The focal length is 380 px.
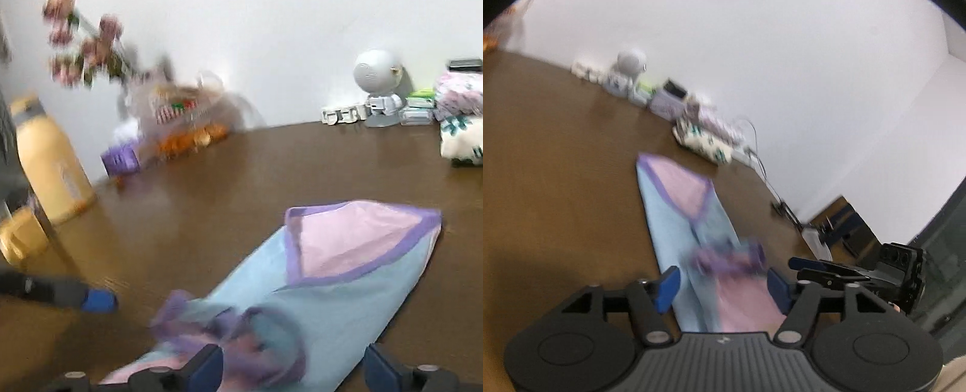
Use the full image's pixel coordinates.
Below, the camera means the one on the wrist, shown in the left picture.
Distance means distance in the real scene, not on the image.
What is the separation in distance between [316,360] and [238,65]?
0.797 metres

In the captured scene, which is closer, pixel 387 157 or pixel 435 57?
pixel 387 157

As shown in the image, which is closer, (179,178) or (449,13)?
(449,13)

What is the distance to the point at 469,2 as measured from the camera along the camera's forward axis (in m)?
0.480

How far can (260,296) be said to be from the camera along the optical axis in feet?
0.984

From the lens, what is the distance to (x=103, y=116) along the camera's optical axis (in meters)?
1.534

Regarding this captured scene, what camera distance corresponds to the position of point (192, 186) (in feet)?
2.229

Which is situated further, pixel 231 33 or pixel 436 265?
pixel 231 33

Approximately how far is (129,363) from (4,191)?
3.049 meters

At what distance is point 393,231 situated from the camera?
0.316m

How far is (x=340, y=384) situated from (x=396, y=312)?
0.069 meters

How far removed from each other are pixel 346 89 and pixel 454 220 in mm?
480

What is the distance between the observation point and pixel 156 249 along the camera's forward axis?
1.603 ft

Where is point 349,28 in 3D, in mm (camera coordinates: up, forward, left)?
(320, 659, -186)

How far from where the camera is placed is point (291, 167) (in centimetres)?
58.0

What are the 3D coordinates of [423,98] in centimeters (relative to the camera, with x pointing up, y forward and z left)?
(17.0, 57.3, -28.9)

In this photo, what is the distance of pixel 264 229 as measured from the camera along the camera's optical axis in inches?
16.68
